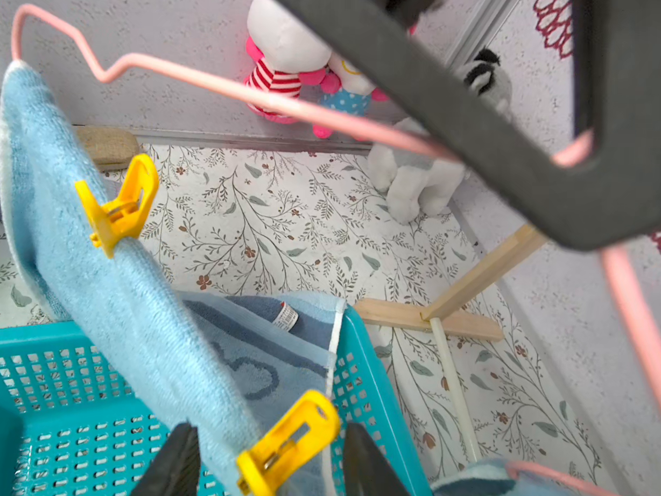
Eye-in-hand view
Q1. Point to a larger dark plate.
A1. Not in frame

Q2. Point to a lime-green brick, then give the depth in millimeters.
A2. No lime-green brick in view

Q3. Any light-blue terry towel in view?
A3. Yes

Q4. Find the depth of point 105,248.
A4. 124 millimetres

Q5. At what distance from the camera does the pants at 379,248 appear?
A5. Pants not visible

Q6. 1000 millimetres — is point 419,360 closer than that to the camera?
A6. Yes

